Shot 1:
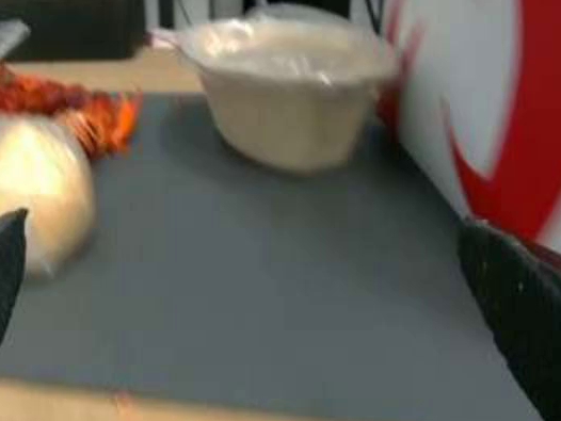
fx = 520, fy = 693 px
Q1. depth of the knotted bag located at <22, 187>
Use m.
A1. Roughly 0.251 meters

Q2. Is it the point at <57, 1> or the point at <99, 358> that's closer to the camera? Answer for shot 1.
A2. The point at <99, 358>

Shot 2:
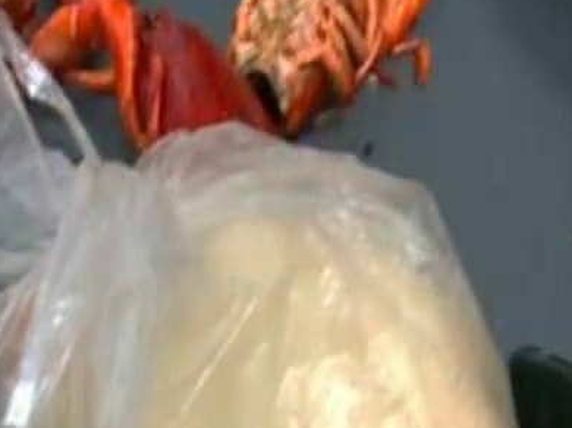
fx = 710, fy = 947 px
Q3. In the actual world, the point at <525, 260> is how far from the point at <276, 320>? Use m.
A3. Roughly 0.104 meters

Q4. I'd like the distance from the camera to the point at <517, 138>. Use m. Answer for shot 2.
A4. Roughly 0.203 meters

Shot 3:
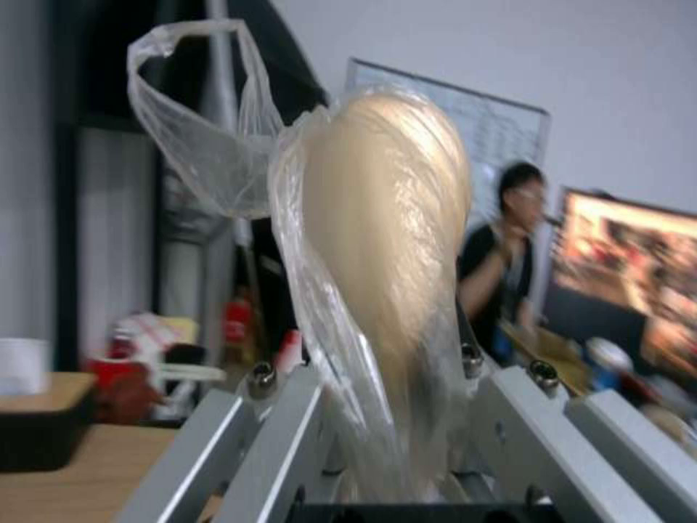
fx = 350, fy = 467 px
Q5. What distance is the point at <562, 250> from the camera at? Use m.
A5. Roughly 1.221 meters

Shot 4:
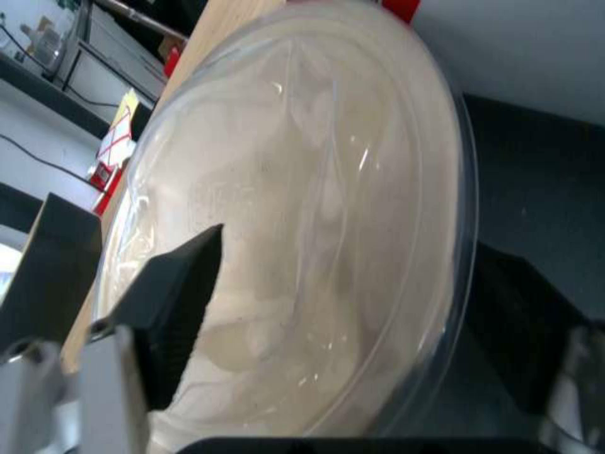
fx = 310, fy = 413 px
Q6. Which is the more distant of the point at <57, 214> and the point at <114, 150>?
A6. The point at <114, 150>

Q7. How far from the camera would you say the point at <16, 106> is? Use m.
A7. Roughly 0.796 meters

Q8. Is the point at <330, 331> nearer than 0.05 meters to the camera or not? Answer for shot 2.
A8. No

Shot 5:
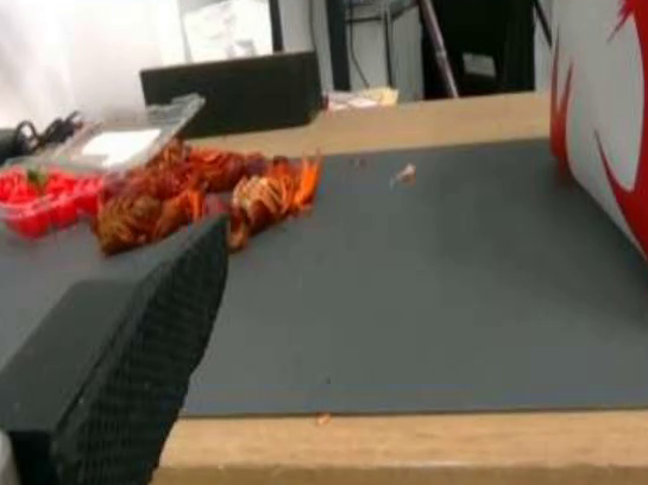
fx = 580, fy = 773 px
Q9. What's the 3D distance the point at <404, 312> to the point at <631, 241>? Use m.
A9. Roughly 0.153 meters

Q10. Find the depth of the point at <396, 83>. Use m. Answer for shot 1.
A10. Roughly 0.408 meters

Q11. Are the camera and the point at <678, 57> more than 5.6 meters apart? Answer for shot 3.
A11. No

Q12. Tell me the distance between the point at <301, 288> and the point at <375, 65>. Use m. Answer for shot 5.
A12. Roughly 1.590 meters

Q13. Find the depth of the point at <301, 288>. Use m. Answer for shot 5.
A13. Roughly 0.378 meters

